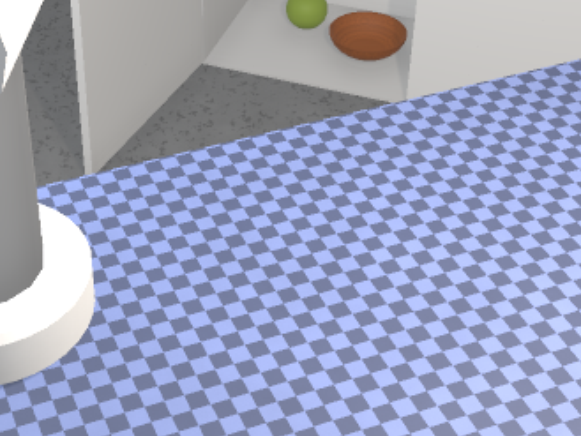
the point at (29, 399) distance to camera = 0.61 m
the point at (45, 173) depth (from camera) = 1.89 m
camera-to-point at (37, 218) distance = 0.62 m
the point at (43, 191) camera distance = 0.74 m
